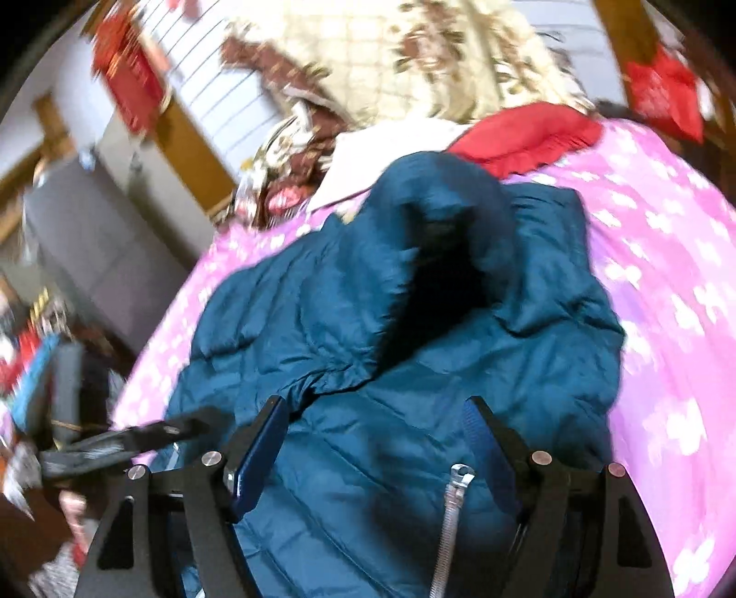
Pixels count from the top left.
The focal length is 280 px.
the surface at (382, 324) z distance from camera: 7 inches
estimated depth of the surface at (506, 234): 6 inches
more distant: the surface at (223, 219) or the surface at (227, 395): The surface at (223, 219)
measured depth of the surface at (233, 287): 17 inches
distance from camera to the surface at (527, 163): 15 inches
